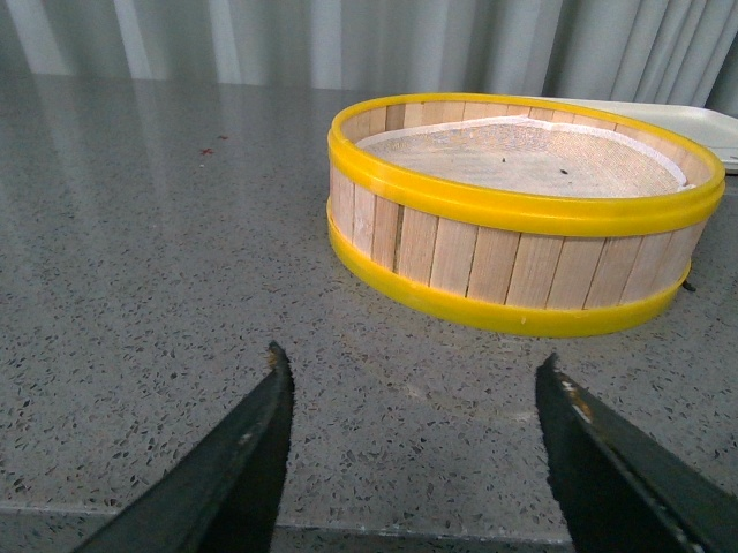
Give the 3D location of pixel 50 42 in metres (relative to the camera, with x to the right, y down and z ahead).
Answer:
(-0.484, -0.367, 0.694)

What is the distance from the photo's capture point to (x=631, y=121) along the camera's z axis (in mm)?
318

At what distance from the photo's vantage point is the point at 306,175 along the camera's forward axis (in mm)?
388

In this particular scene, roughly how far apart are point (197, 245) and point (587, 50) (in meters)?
0.674

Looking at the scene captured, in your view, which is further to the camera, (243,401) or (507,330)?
(507,330)

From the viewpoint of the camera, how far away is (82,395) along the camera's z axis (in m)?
0.174

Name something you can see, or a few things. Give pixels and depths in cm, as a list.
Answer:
- yellow-rimmed steamer basket (519, 265): 19.9 cm

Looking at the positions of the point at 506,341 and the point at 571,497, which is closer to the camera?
the point at 571,497

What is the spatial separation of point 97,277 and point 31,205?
0.128m

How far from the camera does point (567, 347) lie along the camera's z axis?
0.211 metres

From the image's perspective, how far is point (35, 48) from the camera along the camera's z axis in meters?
0.699

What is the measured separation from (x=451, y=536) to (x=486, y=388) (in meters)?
0.065

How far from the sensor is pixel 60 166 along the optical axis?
384 millimetres

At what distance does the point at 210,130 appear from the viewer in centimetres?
49.7

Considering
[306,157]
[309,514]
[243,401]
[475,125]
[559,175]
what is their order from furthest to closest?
[306,157] > [475,125] > [559,175] > [309,514] > [243,401]

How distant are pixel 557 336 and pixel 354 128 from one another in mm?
184

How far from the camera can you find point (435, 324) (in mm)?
222

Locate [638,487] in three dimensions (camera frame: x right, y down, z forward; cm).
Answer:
(4.1, 3.1, 6.9)
